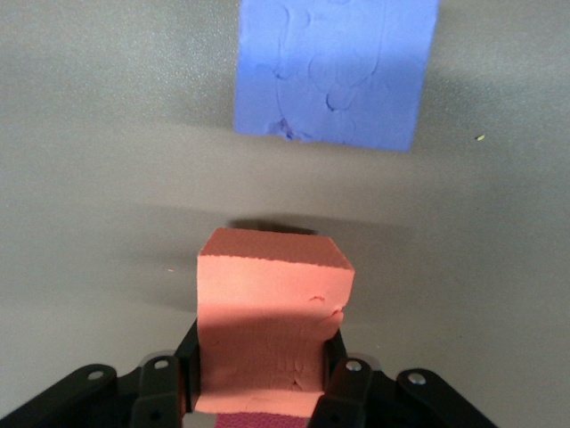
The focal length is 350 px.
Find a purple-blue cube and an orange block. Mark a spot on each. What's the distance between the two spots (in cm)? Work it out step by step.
Purple-blue cube: pixel (335, 72), depth ≈ 11.2 cm
Orange block: pixel (271, 295), depth ≈ 12.9 cm
Gap across the image ≈ 7.9 cm
Depth gap = 12.9 - 11.2 = 1.7 cm
Distance = √(gap across the image² + depth gap²) = √(7.9² + 1.7²) = 8.1 cm
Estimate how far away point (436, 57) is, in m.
0.16
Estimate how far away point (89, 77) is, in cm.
16.8
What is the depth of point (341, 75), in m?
0.11
